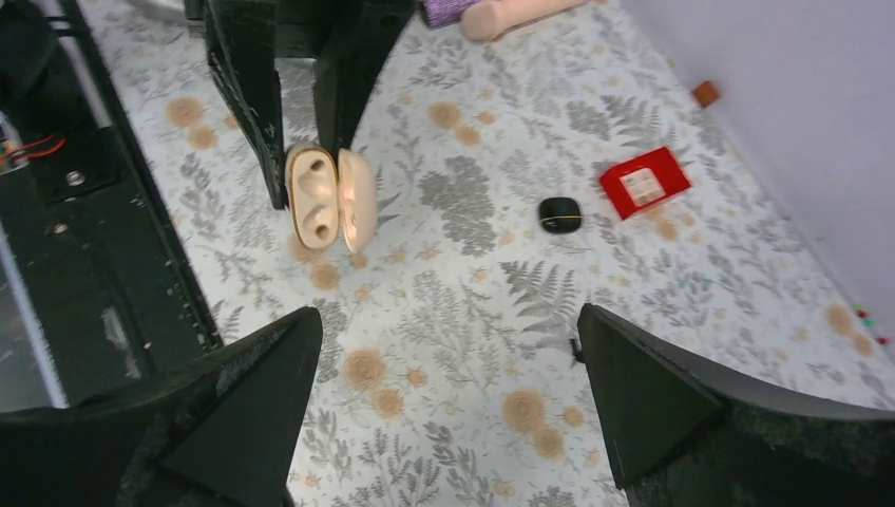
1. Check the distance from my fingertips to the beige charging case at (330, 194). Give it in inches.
4.3
